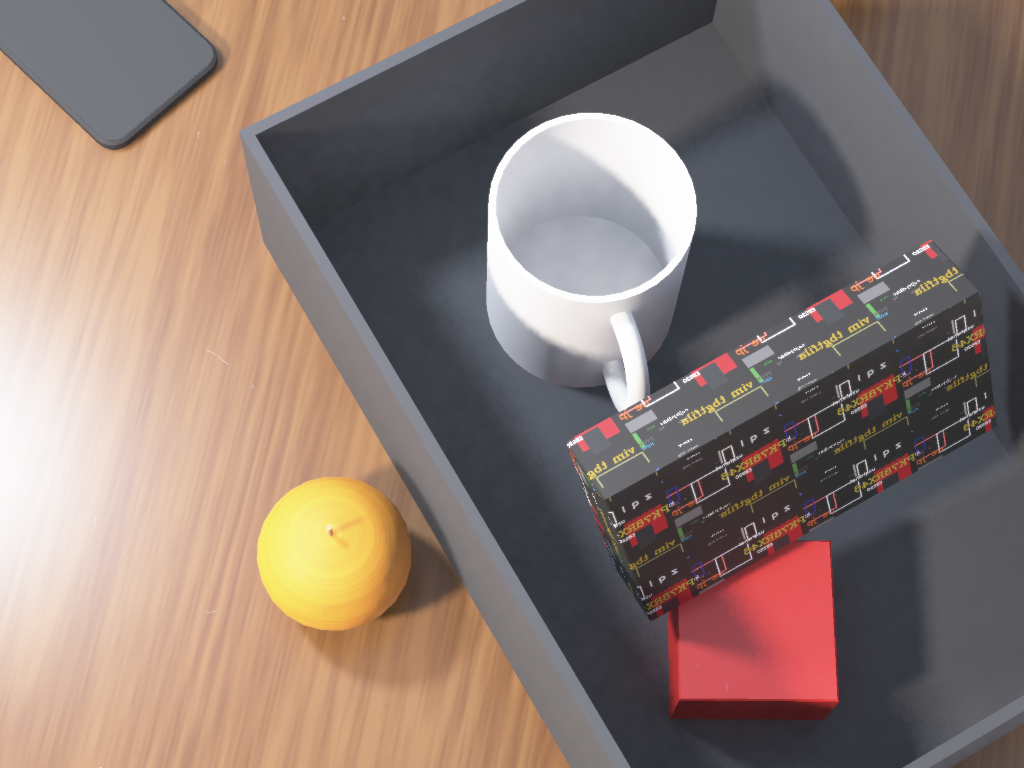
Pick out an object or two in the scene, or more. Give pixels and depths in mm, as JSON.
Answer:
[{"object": "box", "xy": [789, 429], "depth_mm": 872}]

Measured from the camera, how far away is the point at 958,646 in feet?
3.188

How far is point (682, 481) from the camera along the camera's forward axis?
2.833 feet

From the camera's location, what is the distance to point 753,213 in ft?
3.425

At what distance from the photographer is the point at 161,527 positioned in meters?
0.986

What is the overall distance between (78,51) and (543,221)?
24.9cm

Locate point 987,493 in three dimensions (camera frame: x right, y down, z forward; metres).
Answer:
(0.223, 0.051, 0.997)

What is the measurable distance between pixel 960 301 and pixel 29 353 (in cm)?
44.0

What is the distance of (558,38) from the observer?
100.1cm

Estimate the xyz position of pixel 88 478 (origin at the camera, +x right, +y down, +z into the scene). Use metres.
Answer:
(-0.198, 0.044, 0.994)

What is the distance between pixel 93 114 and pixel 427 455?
28.9 centimetres

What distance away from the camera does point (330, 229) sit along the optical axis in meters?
1.036

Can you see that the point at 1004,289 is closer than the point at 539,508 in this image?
Yes

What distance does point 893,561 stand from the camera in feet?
3.231

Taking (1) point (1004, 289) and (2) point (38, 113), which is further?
(2) point (38, 113)

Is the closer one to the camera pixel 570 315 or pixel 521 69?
pixel 570 315

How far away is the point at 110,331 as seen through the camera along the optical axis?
1.019m

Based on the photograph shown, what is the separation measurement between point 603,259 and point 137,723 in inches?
12.21
